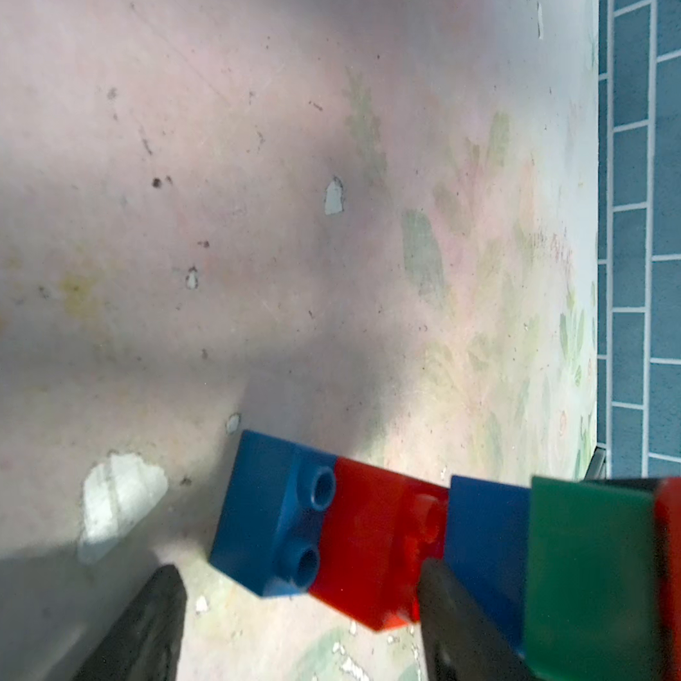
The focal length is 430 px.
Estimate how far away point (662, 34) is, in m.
0.500
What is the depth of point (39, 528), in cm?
7.1
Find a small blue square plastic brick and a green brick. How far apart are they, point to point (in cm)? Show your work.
Small blue square plastic brick: pixel (280, 492), depth: about 9.1 cm
Green brick: pixel (592, 586), depth: about 7.2 cm
Offset across the image: about 5.4 cm
Depth offset = 9.1 - 7.2 = 1.9 cm
Straight-line distance = sqrt(offset across the image^2 + depth offset^2) = sqrt(5.4^2 + 1.9^2) = 5.7 cm
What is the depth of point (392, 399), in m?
0.155
